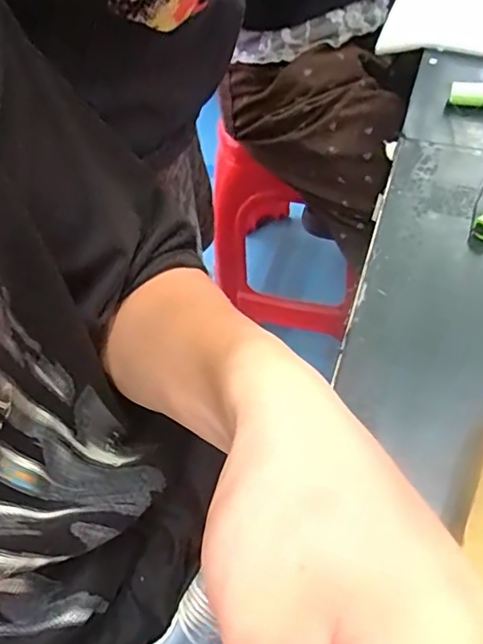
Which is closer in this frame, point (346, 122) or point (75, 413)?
point (75, 413)

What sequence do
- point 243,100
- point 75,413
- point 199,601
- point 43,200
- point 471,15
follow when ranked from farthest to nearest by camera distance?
point 243,100 → point 471,15 → point 199,601 → point 75,413 → point 43,200

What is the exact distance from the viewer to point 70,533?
0.245 metres

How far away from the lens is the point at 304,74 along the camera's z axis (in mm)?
710

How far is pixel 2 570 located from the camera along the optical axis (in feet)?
0.701

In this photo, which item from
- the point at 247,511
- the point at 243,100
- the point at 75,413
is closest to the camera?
the point at 247,511

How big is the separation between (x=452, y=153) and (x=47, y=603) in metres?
0.386

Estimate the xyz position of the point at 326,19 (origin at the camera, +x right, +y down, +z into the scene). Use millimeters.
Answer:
(106, -359, 701)

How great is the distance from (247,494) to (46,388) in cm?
17.2

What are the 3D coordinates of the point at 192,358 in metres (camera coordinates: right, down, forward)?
(-0.020, 0.017, 0.221)

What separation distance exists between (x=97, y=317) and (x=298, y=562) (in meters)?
0.187

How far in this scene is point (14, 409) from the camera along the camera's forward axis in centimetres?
24.7

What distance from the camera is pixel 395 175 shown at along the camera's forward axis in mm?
386

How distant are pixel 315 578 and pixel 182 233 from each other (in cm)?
22.8

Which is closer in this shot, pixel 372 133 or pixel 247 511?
pixel 247 511

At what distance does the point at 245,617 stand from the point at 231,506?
0.029 meters

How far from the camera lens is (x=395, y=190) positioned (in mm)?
377

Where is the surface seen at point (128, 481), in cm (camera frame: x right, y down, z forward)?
(-6.6, 9.7, 31.0)

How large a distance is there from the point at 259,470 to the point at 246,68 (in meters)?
0.694

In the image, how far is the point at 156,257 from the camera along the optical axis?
30.4 cm

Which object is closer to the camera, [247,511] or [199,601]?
[247,511]

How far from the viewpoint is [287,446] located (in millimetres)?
138

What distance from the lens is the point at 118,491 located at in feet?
0.972
